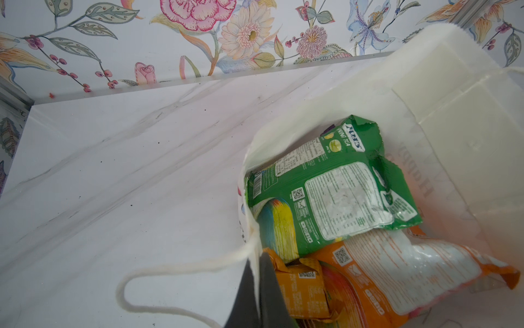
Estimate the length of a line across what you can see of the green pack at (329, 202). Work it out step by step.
Physical size ≈ 10.7 cm
Opposite edges: (305, 143), (344, 238)
Size in pixels = √((344 − 305)² + (238 − 143)²) = 103 px
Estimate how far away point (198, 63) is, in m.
0.478
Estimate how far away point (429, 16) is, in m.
0.552
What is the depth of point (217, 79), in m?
0.482
